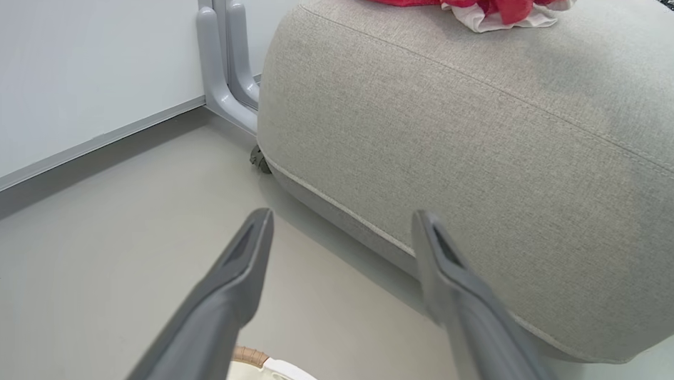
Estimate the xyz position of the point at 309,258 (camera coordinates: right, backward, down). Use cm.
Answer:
(-4.2, -54.3, 10.8)

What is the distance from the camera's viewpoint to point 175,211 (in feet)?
1.846

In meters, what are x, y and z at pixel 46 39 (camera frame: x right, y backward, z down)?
(-0.372, -0.431, -0.193)

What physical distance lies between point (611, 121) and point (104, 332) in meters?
0.583

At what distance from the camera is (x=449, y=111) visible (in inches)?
13.35

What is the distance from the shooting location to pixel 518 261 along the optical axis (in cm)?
35.3

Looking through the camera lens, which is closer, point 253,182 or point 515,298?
point 515,298

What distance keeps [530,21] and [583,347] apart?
35.3cm

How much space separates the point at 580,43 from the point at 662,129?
0.420 feet

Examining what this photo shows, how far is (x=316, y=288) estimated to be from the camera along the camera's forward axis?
0.505 metres

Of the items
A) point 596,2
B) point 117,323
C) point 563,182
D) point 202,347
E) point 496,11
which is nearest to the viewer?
point 202,347

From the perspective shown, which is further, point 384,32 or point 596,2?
point 596,2

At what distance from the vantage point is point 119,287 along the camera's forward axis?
453 millimetres

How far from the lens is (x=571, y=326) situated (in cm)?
35.3

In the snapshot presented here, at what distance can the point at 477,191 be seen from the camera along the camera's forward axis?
34.6 centimetres

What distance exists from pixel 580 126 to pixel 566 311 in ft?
0.612

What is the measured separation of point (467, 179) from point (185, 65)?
20.89 inches

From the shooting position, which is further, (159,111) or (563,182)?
(159,111)

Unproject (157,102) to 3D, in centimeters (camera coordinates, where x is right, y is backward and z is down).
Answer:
(-31.7, -61.2, -15.5)

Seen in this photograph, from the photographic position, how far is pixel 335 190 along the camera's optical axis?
46.2 cm

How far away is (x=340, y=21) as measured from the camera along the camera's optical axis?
39.2 centimetres

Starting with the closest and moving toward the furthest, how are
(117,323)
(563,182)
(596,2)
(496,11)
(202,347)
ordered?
1. (202,347)
2. (563,182)
3. (496,11)
4. (117,323)
5. (596,2)

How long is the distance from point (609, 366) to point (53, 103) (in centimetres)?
88.4
